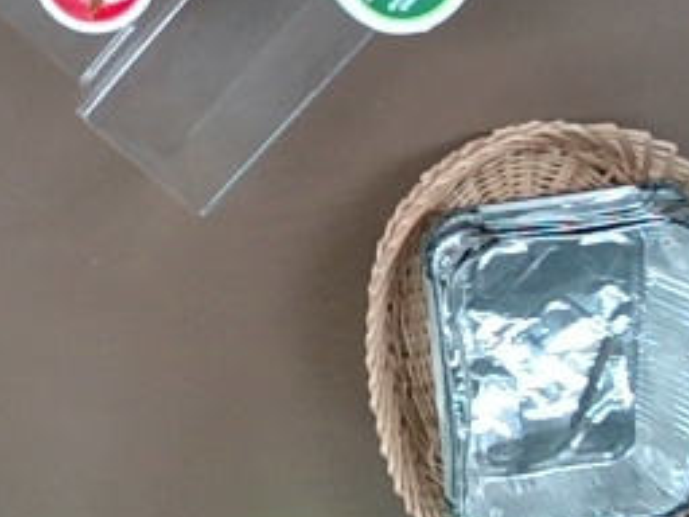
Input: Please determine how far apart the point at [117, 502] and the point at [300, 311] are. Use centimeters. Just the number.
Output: 18.1
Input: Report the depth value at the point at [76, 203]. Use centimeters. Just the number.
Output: 63.0
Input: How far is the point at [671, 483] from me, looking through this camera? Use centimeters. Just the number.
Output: 69.5
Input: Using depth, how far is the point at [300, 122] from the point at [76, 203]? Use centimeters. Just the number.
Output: 14.3
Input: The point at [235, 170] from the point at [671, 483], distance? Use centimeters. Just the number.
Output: 32.5
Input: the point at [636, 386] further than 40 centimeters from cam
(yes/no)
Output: Yes.
